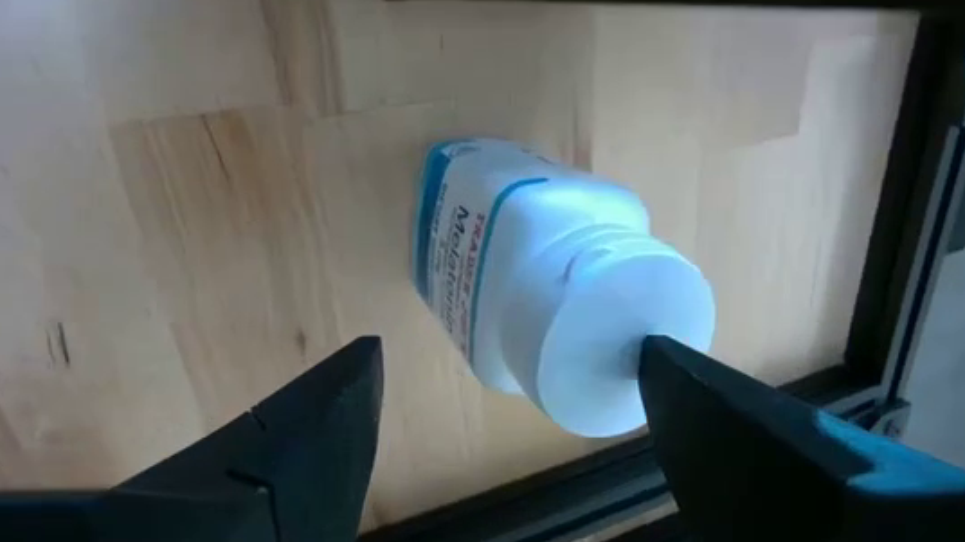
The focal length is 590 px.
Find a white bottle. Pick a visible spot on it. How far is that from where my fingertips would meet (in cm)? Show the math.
Where the fingertips would meet: pixel (529, 377), depth ≈ 10.9 cm
White bottle: pixel (550, 316), depth ≈ 10.4 cm
Ahead = object depth - fingertip depth = 10.4 - 10.9 = -0.5 cm
Right of the fingertips ≈ 0.3 cm
Down from the fingertips ≈ -1.2 cm
Total distance = sqrt(ahead^2 + right^2 + down^2) = sqrt((-0.5)^2 + 0.3^2 + (-1.2)^2) = 1.3 cm
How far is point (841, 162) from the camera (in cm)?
23.3
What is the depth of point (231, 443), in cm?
6.7
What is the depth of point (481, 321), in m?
0.128
